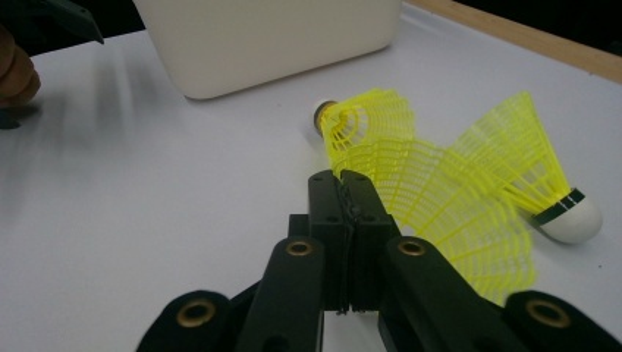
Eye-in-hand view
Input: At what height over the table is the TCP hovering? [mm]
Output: 76 mm
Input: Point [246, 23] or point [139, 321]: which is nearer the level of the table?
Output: Point [139, 321]
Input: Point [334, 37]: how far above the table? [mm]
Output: 32 mm
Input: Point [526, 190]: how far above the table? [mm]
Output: 23 mm
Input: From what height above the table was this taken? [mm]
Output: 164 mm
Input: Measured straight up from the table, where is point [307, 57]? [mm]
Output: 20 mm
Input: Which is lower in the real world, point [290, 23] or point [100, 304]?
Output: Point [100, 304]
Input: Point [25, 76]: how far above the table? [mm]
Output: 45 mm
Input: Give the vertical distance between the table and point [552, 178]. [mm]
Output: 32 mm
